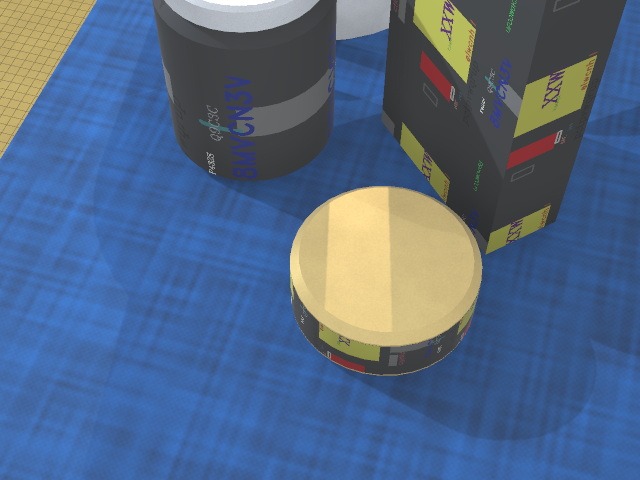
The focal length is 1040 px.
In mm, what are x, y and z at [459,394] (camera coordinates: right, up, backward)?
(61, -68, -455)

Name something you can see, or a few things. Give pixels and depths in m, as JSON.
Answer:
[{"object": "can", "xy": [384, 280], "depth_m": 0.447}]

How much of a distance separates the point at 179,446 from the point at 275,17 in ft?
0.610

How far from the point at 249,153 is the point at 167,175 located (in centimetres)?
5.2

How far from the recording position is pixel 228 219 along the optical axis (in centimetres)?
50.9

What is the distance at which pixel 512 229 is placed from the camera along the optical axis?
49.1cm

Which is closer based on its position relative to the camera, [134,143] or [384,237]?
[384,237]

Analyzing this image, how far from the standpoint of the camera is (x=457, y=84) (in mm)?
452

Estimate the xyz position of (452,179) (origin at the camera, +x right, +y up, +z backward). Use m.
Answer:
(0.063, 0.029, -0.496)

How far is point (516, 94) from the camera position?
16.18 inches

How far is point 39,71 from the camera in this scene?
5.944 ft

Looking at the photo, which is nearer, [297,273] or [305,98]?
[297,273]

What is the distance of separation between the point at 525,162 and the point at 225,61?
0.137 m

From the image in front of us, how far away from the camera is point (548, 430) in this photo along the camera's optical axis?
44.5 centimetres

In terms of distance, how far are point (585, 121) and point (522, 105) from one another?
0.050 meters

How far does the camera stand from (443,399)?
45.3 centimetres

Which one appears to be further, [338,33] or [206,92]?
[338,33]

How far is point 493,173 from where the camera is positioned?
45.6cm
